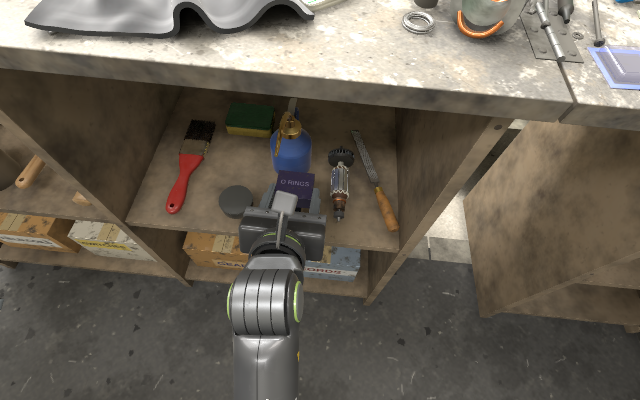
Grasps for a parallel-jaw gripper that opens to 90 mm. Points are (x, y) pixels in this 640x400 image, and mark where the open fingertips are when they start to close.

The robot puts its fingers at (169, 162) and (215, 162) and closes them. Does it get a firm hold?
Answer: Yes

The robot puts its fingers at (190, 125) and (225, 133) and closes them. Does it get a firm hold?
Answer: No

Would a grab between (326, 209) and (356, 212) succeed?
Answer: No

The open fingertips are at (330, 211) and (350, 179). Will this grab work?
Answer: No

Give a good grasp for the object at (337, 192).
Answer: [[325, 188], [353, 190]]

